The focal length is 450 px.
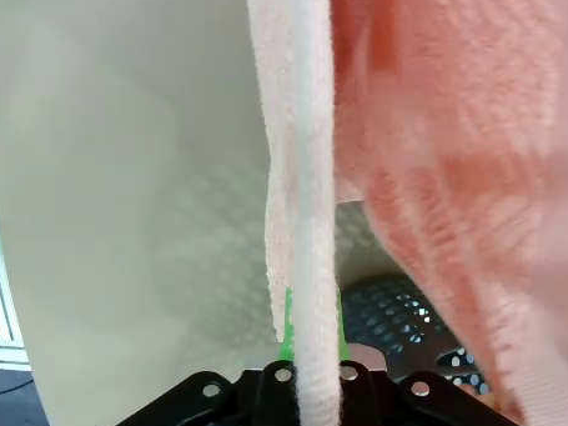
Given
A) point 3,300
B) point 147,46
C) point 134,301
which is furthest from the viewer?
point 3,300

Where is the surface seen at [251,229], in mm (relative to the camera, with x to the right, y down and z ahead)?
(-35, 18, 491)

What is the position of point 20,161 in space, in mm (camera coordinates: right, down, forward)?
(-282, -53, 426)

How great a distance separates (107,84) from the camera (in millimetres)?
422

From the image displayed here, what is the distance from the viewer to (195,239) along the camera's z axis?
483 millimetres

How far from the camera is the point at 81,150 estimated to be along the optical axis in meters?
0.43

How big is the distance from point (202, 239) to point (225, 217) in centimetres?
3.4

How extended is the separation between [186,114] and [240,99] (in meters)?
0.06

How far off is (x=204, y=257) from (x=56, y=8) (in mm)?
312

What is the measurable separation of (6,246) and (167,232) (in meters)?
0.19

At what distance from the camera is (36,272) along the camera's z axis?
18.19 inches

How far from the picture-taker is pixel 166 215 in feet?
1.54

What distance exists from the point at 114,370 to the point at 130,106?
0.32 metres

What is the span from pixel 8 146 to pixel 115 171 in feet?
0.42

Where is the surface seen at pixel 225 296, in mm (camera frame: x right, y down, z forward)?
(-67, 96, 509)

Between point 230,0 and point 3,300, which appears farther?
point 3,300

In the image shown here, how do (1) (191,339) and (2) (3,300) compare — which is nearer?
(1) (191,339)

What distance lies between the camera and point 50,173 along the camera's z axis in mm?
436

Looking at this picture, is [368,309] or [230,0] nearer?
[230,0]

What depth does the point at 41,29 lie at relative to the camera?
392 millimetres

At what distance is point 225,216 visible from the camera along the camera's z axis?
0.48 metres

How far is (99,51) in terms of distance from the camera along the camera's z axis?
16.17 inches

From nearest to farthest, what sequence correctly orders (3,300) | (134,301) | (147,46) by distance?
(147,46)
(134,301)
(3,300)
